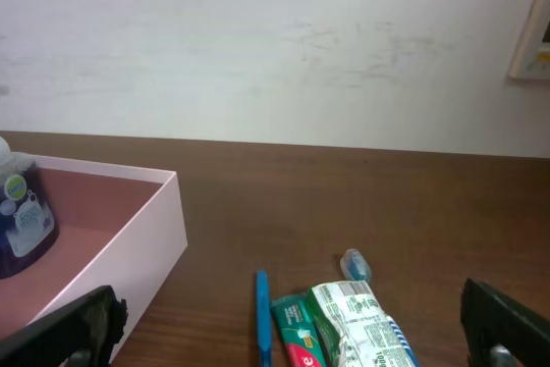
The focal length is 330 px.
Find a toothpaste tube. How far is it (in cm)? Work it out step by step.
Position in the image: (292, 317)
Edge pixels: (283, 338), (314, 328)
Apparent size = √((314 - 283)² + (338 - 328)²) = 33 px
Real size ≈ 2.6 cm
Distance = focal length × real size / apparent size = 330 × 2.6 / 33 = 26.0 cm
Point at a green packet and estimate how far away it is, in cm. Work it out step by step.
Position in the image: (363, 336)
Edge pixels: (324, 344), (388, 317)
Apparent size = √((388 - 324)² + (344 - 317)²) = 69 px
Real size ≈ 5.4 cm
Distance = focal length × real size / apparent size = 330 × 5.4 / 69 = 25.8 cm
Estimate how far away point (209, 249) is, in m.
0.365
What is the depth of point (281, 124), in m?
0.607
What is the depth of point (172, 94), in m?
0.594
